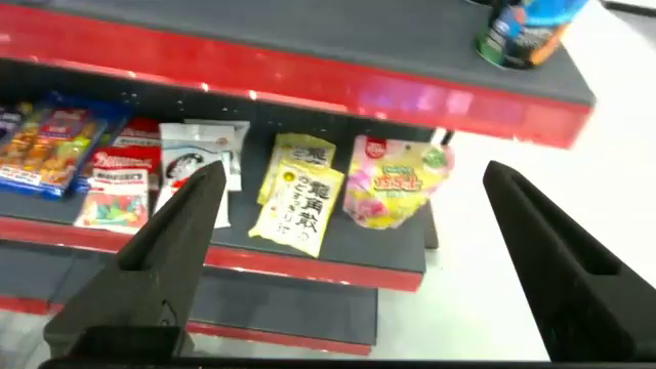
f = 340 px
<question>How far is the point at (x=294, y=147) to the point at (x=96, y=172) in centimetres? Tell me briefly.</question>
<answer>About 38.1 cm.</answer>
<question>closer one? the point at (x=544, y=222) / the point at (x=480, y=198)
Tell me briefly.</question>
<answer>That would be the point at (x=544, y=222).</answer>
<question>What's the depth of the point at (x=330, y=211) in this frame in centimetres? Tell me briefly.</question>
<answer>It's about 67.1 cm away.</answer>
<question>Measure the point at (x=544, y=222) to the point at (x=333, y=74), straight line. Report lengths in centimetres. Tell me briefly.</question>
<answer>They're about 21.6 cm apart.</answer>
